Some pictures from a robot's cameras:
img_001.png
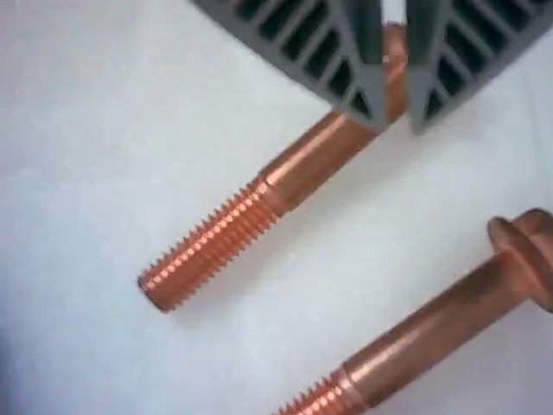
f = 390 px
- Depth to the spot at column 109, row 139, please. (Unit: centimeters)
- approximately 16.0 centimeters
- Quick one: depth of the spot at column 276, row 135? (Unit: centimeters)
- approximately 15.9 centimeters
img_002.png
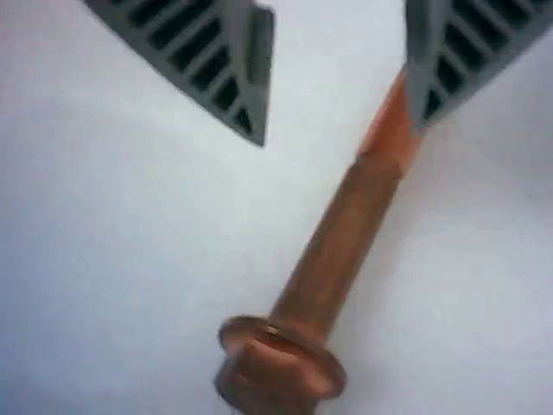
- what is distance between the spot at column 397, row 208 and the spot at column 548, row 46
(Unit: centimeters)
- approximately 7.9 centimeters
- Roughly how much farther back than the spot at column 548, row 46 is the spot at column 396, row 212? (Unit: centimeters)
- approximately 3.4 centimeters
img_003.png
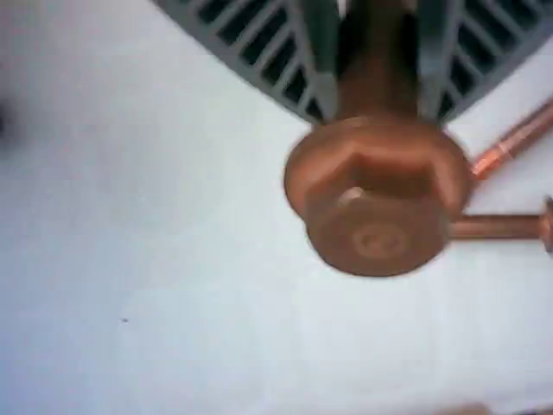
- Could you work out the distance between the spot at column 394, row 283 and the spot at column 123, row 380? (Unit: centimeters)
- approximately 21.7 centimeters
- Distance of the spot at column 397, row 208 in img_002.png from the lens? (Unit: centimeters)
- approximately 17.1 centimeters
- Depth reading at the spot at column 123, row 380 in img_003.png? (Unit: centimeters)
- approximately 29.4 centimeters
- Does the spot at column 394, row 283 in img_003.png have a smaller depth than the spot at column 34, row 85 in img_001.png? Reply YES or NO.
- NO
